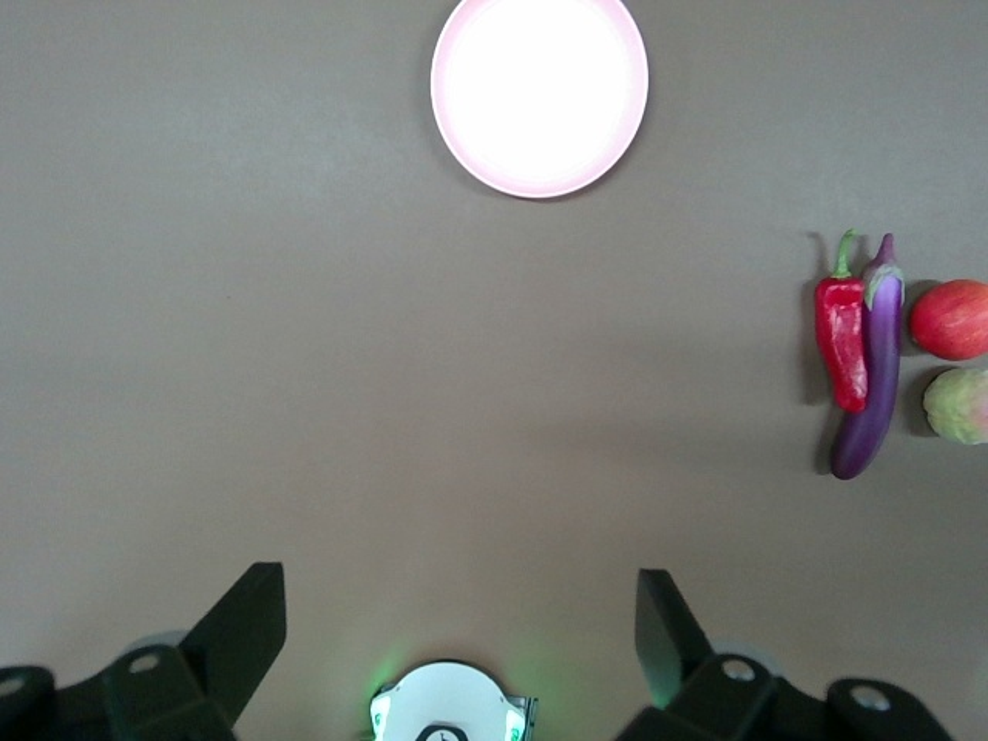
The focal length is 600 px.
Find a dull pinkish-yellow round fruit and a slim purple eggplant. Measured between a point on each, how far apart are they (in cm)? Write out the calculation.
Dull pinkish-yellow round fruit: at (954, 400), depth ≈ 58.7 cm
Slim purple eggplant: at (862, 431), depth ≈ 60.3 cm
Offset in the image plane ≈ 8.8 cm
Depth offset = 60.3 − 58.7 = 1.6 cm
Straight-line distance = √(offset in the image plane² + depth offset²) = √(8.8² + 1.6²) = 8.9 cm
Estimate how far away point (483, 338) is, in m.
0.627
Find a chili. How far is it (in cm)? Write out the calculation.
Pixel: (839, 292)
Edges: (839, 247), (842, 408)
Apparent span = √((842 − 839)² + (408 − 247)²) = 161 px
True span ≈ 15.9 cm
Depth = focal length × true span / apparent span = 600 × 15.9 / 161 = 59.3 cm
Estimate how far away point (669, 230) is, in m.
0.597
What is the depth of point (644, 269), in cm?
60.6
